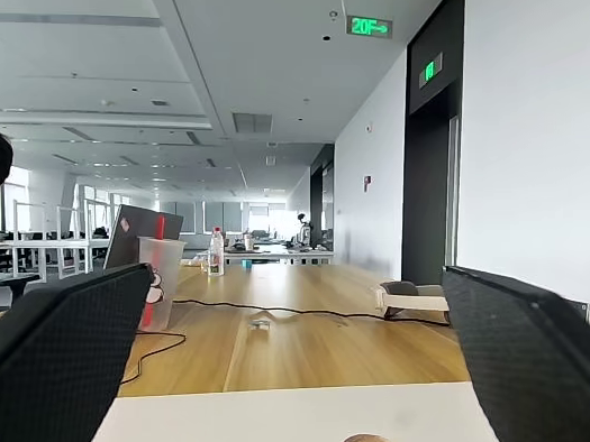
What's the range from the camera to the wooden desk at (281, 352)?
Estimated at 51.8 centimetres.

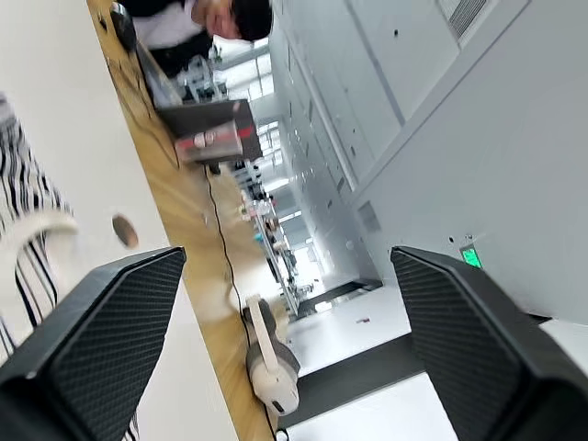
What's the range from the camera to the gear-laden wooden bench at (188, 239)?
Estimated at 58.9 centimetres.

